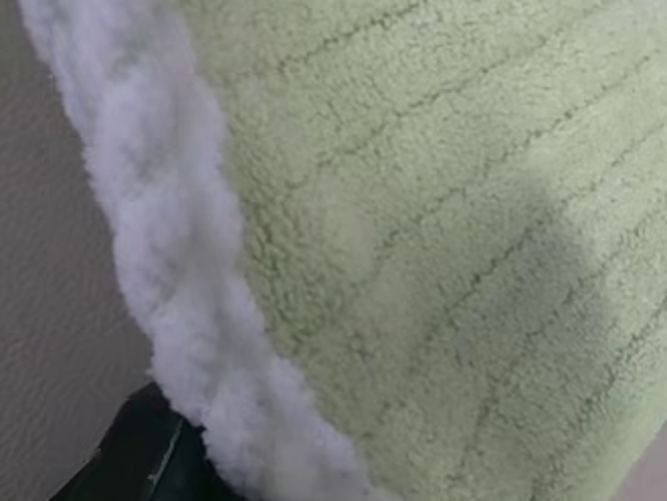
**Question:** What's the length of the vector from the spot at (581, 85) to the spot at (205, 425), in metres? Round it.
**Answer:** Just about 0.08m.

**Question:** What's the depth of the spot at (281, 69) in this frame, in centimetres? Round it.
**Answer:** I'd estimate 9cm.

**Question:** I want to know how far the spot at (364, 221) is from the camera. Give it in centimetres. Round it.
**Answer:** Somewhere near 9cm.

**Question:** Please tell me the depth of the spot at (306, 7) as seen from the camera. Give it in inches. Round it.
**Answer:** Depth: 4in.

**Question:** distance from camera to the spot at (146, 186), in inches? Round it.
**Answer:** The depth is 3in.

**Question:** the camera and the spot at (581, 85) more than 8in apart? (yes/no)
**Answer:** No.

